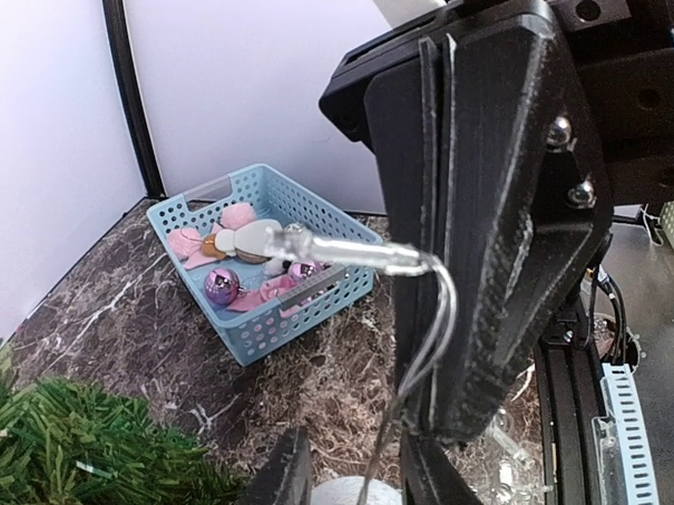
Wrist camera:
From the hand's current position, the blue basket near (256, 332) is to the left.
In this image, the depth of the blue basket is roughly 37.2 cm.
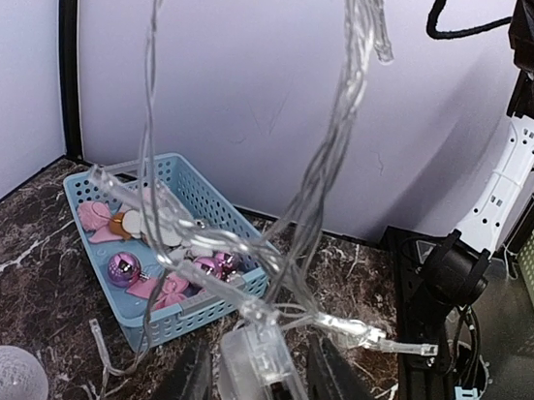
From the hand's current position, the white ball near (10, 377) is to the left.
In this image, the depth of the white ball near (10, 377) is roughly 25.3 cm.
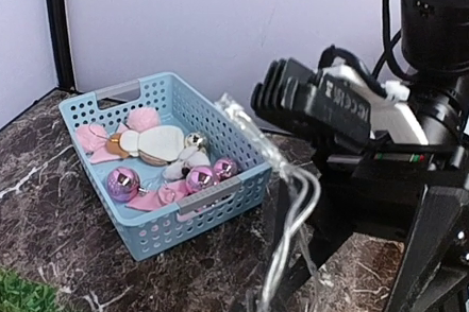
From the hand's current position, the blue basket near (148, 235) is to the left.
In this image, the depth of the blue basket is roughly 37.1 cm.
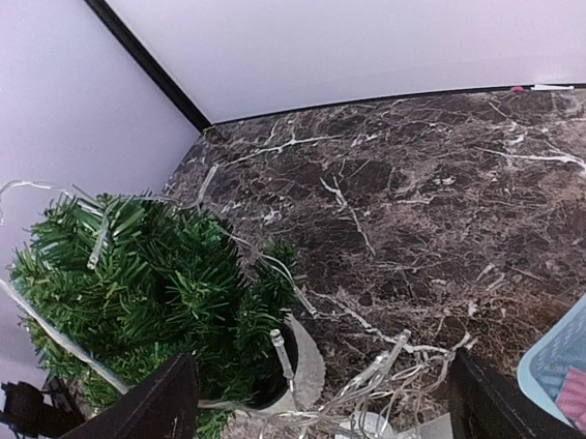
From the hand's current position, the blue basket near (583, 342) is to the right.
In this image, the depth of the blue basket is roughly 22.6 cm.
